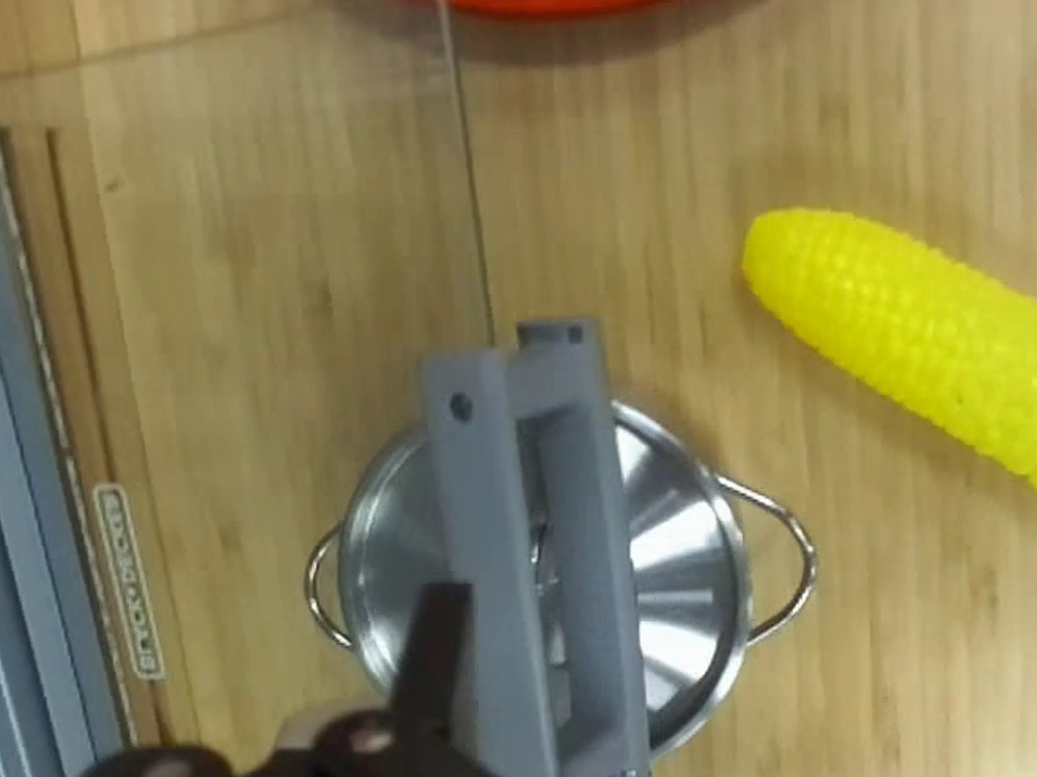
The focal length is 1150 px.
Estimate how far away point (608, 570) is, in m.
0.319
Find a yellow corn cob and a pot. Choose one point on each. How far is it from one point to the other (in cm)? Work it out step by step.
Yellow corn cob: pixel (952, 343), depth: about 31.7 cm
Pot: pixel (701, 629), depth: about 32.8 cm
Difference across the image: about 10.5 cm
Depth difference = 32.8 - 31.7 = 1.1 cm
Straight-line distance = sqrt(difference across the image^2 + depth difference^2) = sqrt(10.5^2 + 1.1^2) = 10.6 cm
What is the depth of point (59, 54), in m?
0.376
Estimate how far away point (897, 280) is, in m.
0.320
